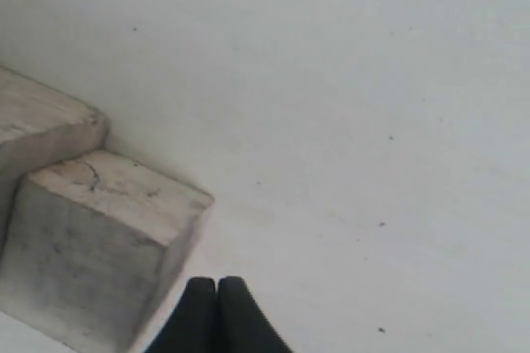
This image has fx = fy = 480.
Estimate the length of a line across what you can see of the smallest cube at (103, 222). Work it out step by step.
Actual size: about 5.1 cm
Opposite edges: (47, 335), (134, 161)
Apparent size = sqrt((134 - 47)^2 + (335 - 161)^2) = 195 px
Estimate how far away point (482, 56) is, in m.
0.11
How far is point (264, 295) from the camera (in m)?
0.14
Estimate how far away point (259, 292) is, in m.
0.14
